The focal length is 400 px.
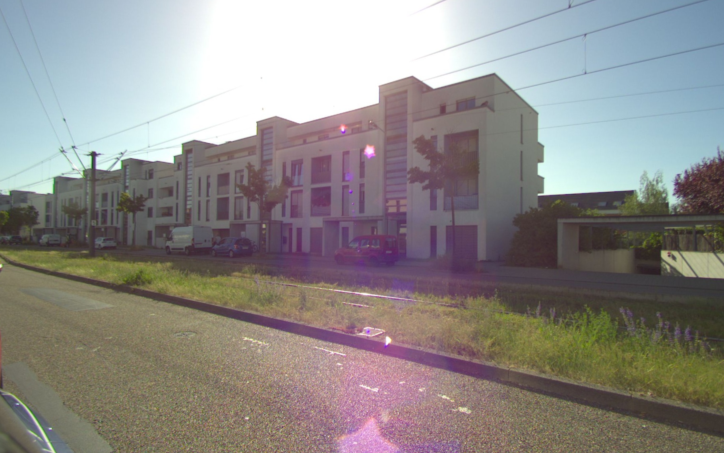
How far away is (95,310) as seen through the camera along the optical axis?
7.72m

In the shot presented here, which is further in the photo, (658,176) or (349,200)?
(658,176)

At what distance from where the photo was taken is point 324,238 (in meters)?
30.1

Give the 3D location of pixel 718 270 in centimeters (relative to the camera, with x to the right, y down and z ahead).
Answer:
(1927, 230, 2194)

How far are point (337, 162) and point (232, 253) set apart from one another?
37.1 feet

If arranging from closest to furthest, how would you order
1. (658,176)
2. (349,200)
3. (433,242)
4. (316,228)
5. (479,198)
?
(479,198)
(433,242)
(349,200)
(316,228)
(658,176)

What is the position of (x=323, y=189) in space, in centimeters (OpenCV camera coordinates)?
(-347, -320, 3568)

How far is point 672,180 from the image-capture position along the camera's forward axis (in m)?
28.2

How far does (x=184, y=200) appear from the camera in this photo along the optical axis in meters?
50.2

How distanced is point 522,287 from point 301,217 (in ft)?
87.1

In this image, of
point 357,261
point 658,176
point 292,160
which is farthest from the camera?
point 658,176

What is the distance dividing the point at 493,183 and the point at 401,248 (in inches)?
308

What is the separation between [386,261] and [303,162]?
18.0m

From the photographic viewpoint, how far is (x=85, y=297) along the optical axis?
925 centimetres

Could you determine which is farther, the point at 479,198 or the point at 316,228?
the point at 316,228

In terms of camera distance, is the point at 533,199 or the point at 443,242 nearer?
the point at 443,242

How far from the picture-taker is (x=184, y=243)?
3401 centimetres

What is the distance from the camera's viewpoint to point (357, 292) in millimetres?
11222

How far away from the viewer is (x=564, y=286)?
13182mm

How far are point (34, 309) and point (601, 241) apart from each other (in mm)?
28980

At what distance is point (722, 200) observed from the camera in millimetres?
22909

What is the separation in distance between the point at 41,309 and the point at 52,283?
542 cm

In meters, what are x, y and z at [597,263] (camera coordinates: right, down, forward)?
(14.88, 2.26, 25.45)
